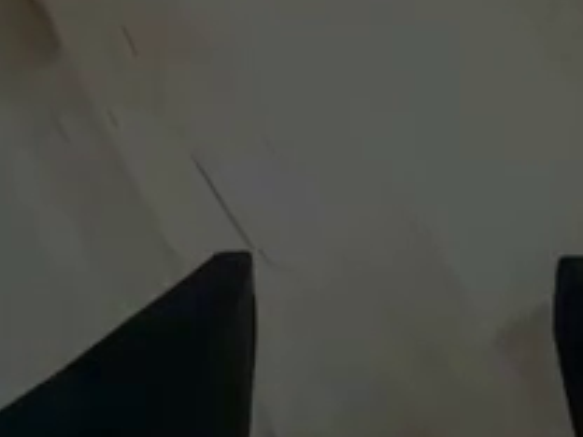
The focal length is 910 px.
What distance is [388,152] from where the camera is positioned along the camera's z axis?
20.0cm

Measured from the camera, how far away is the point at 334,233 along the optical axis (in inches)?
7.74

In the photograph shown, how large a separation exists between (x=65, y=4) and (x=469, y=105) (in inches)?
3.85

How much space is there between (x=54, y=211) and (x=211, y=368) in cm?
12.9

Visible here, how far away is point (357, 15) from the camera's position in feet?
0.686

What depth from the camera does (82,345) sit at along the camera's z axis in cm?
19.5

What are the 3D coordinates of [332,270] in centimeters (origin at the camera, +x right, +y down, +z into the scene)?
(0.9, 1.1, 19.5)

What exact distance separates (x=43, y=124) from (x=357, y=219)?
0.074 m

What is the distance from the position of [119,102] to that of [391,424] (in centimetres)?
9.2

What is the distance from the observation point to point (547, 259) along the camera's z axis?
192 millimetres

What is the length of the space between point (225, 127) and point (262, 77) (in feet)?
0.047

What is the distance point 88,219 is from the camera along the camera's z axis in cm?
20.1

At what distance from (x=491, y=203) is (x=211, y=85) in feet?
0.223

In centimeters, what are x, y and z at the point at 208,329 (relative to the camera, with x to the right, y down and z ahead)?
(-0.7, 1.0, 8.4)

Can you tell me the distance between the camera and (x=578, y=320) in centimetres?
9.7

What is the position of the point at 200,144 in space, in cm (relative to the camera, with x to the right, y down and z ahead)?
(-2.0, -1.7, 20.4)

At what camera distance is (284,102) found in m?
0.205

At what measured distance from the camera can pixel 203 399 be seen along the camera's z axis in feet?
0.260
